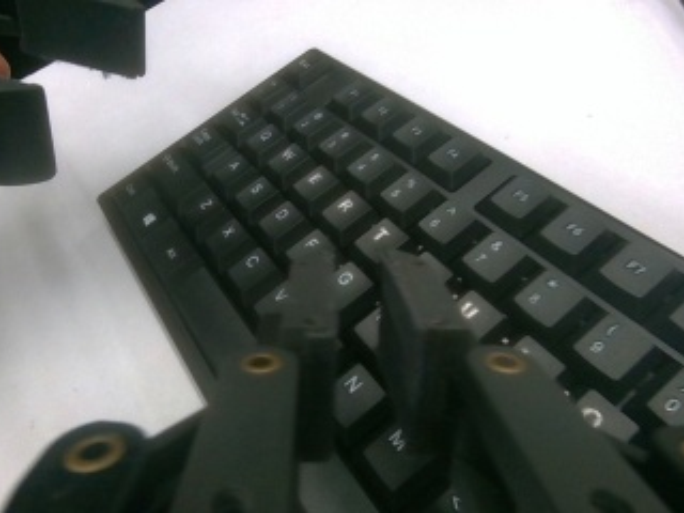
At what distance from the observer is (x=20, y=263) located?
0.210 m

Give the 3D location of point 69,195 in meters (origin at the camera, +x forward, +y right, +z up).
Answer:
(0.231, -0.141, 0.031)

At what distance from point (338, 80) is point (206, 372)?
0.458 feet

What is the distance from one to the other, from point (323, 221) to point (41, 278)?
13.7 cm

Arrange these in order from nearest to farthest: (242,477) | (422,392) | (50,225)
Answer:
(242,477) → (422,392) → (50,225)

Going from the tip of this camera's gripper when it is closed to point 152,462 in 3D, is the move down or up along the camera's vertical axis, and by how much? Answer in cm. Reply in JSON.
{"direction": "down", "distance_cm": 1.8}

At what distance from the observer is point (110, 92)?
0.282 m

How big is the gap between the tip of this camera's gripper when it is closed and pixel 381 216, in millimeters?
56

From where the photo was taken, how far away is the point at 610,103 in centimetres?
19.4

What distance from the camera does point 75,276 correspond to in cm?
19.8

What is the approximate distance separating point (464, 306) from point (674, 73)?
0.149 m

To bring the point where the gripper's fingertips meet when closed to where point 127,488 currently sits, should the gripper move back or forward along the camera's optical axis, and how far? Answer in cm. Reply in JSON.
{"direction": "back", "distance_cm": 6.4}

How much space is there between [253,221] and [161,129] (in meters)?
0.115

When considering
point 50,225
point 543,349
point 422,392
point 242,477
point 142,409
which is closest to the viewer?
point 242,477

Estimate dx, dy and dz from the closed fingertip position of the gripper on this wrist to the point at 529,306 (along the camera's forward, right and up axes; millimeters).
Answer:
(15, 48, -7)

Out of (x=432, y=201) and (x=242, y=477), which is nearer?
(x=242, y=477)

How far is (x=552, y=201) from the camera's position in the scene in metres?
0.145

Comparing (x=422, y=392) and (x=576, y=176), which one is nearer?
(x=422, y=392)

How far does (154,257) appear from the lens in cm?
17.1

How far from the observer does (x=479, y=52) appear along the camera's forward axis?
0.756 ft

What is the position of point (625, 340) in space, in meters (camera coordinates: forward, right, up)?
(0.118, 0.069, -0.021)

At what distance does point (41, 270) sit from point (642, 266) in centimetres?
23.1

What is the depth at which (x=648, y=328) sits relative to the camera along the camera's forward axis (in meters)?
0.121

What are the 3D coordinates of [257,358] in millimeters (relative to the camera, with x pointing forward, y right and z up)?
(68, -13, -15)

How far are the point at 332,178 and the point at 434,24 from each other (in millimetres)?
137

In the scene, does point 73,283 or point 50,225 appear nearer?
point 73,283

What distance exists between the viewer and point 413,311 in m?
0.075
